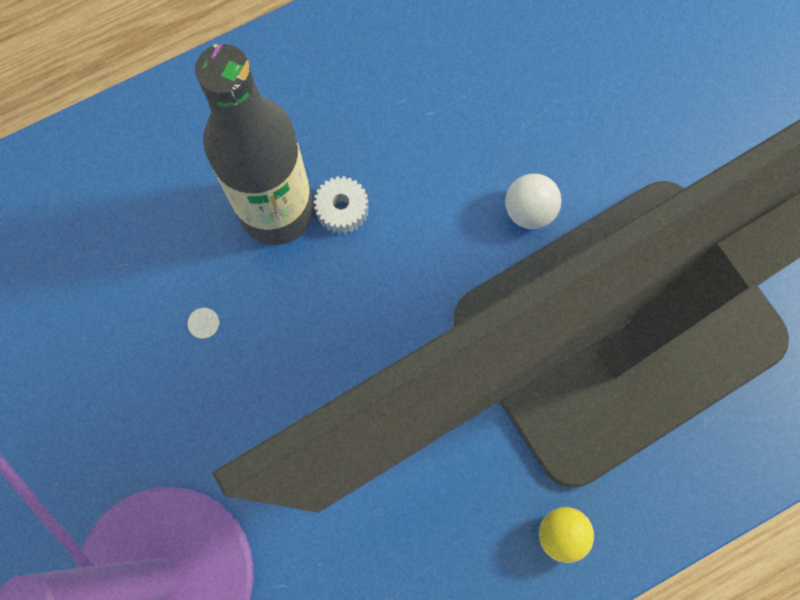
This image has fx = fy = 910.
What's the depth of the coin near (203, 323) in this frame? 28 inches
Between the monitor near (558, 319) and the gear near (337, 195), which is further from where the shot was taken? The gear
